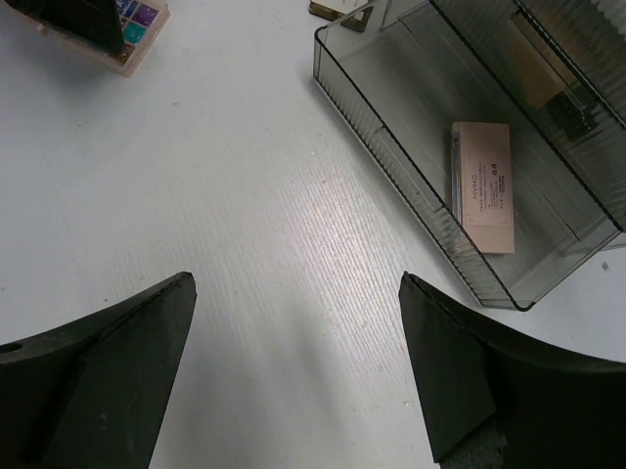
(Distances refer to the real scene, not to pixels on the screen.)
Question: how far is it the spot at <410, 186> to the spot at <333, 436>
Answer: Approx. 19.3 centimetres.

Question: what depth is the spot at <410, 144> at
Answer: Approx. 31.9 centimetres.

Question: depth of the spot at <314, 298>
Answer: Approx. 29.4 centimetres.

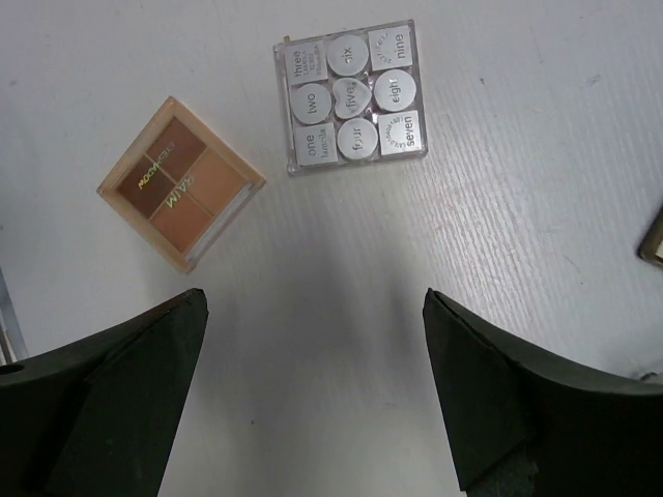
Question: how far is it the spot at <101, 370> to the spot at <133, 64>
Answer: Approx. 20.3 centimetres.

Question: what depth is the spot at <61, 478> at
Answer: Approx. 7.2 centimetres.

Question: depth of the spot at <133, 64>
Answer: Approx. 22.3 centimetres.

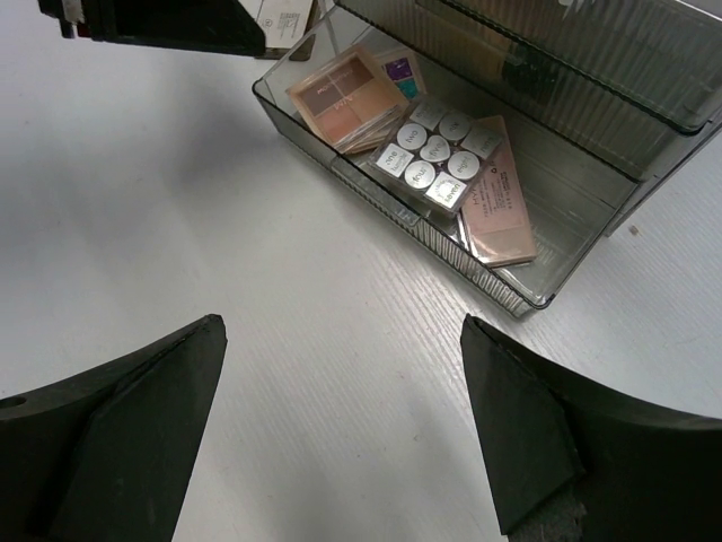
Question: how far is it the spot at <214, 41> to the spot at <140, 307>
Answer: Approx. 20.3 centimetres.

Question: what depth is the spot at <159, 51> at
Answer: Approx. 40.2 centimetres.

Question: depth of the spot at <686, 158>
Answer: Approx. 20.0 centimetres.

